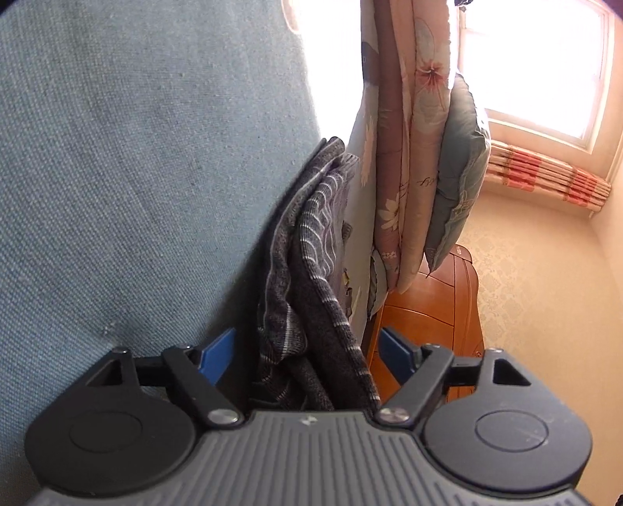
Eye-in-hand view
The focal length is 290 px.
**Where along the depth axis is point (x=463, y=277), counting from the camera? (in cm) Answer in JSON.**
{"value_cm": 156.3}

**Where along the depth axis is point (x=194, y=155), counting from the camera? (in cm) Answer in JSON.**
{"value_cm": 10.2}

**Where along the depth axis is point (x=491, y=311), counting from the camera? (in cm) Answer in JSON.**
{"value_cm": 146.6}

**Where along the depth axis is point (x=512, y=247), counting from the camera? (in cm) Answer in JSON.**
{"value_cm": 175.2}

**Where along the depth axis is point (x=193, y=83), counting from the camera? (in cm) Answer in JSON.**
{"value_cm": 8.9}

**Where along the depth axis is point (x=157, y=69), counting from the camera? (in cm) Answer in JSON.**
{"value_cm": 7.1}

